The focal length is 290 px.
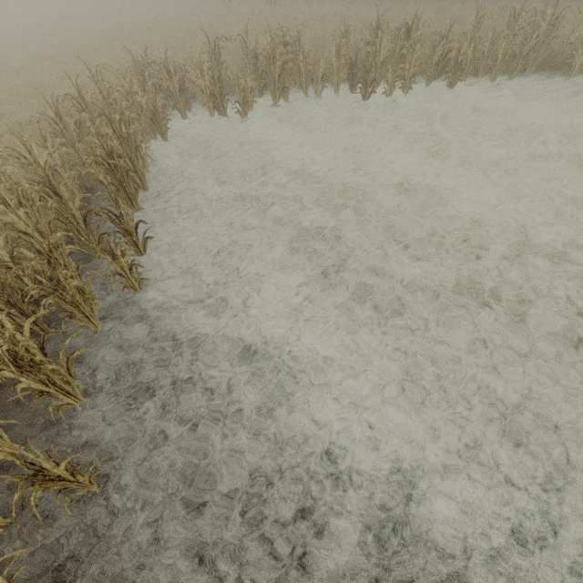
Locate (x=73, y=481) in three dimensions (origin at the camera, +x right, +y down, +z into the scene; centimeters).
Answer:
(-227, 198, 304)

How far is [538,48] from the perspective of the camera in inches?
383

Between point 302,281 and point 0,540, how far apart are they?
16.1 ft

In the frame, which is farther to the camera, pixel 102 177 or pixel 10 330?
pixel 102 177

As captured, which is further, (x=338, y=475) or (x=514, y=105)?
(x=514, y=105)

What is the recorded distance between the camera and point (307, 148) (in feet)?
28.7

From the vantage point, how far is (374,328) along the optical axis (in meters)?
4.60

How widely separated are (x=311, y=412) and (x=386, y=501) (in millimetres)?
1234

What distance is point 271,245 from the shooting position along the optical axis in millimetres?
5996

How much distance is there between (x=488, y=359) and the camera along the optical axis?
165 inches

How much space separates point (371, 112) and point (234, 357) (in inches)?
382

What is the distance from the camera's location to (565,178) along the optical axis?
22.8 feet

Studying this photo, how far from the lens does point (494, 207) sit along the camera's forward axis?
6484 mm

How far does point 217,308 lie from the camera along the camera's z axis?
5.00m

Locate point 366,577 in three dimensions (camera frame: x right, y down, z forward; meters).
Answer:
(0.72, 2.76, 2.80)

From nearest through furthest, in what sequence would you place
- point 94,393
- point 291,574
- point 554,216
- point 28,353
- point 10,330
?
1. point 291,574
2. point 10,330
3. point 28,353
4. point 94,393
5. point 554,216

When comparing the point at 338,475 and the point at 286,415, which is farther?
the point at 286,415

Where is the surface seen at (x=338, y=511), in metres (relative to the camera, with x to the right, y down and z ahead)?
(0.51, 2.37, 3.14)

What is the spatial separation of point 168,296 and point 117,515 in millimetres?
3122

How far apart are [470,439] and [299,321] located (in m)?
2.72

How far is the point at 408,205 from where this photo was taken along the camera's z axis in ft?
22.0

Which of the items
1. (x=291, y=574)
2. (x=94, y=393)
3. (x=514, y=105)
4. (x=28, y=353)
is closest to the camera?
(x=291, y=574)

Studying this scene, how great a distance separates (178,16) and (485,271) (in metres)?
30.7
